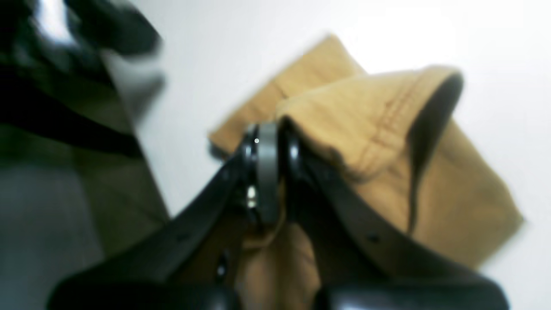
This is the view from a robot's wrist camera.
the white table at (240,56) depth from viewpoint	0.253 metres
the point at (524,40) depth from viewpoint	0.178 metres
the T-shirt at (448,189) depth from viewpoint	0.174 metres
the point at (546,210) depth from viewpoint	0.165 metres
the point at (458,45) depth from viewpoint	0.191 metres
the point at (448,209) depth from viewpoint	0.172 metres
